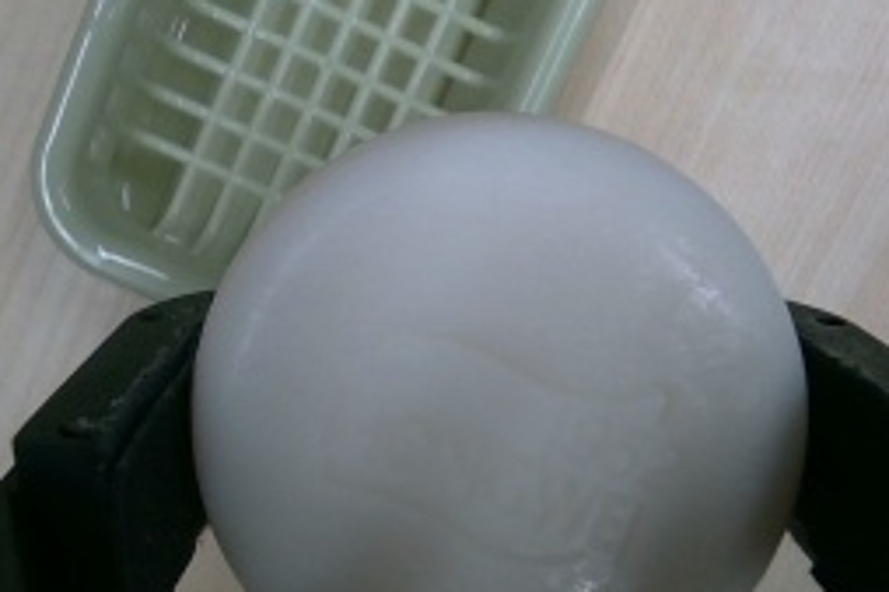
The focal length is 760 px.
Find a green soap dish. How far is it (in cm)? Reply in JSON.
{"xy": [327, 5], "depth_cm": 15.9}
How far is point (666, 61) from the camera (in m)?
0.170
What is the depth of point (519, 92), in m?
0.141
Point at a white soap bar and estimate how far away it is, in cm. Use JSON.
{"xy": [498, 411], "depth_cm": 7.2}
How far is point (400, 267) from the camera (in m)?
0.072
